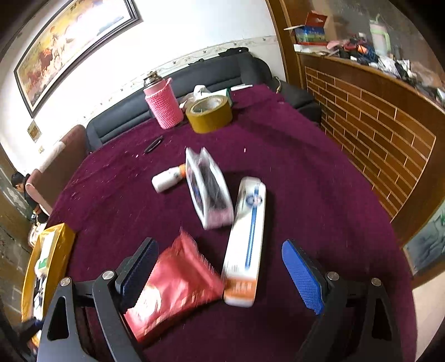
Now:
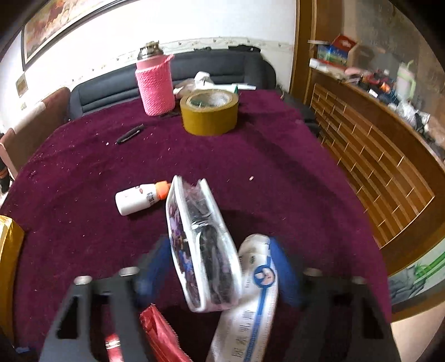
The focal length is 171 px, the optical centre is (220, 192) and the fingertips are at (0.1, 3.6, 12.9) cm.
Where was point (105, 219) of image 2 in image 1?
[145, 200]
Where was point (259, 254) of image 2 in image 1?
[248, 186]
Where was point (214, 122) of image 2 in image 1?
[214, 120]
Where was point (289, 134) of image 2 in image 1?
[275, 113]
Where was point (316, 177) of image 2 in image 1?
[299, 139]
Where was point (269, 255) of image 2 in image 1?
[257, 187]
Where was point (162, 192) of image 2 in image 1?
[184, 171]
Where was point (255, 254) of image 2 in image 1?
[246, 187]
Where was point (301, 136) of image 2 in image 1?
[284, 112]
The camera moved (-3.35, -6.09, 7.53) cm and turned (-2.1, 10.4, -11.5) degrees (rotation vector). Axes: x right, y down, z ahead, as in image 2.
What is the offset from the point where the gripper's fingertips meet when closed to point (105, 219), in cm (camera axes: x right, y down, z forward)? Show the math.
Same point in image 1: (145, 200)
Lens distortion: too large to triangulate
Depth ≈ 17.8 cm
Right of the camera ≈ -14.4 cm
Down from the camera ≈ 3.4 cm
Offset = (right, down, depth) − fingertips = (-14.4, 3.4, 17.8) − (0.1, 3.6, 12.9) = (-14.5, -0.2, 4.9) cm
Between the fingers? no
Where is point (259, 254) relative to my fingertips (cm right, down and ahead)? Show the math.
Same point in image 1: (248, 186)
Lens distortion: small
Without the rotation = (248, 186) rotated by (2.1, -10.4, 11.5) degrees = (218, 182)
Parallax in y = 182 − 254 = -72 px
Pixels from centre = 182 − 192 = -10 px
Depth = (focal length × move down − pixels from centre × move ahead) ÷ parallax = (171 × (-6.09) − (-10) × 7.53) ÷ (-72) = (-1041.39 − (-75.3)) ÷ (-72) = -966.09 ÷ (-72) = 13.4 cm
Right of the camera ≈ 3.3 cm
Down from the camera ≈ 5.3 cm
Offset = (right, down, depth) − fingertips = (3.3, 5.3, 13.4) − (0.1, 3.6, 12.9) = (3.2, 1.7, 0.5) cm
Between the fingers? maybe
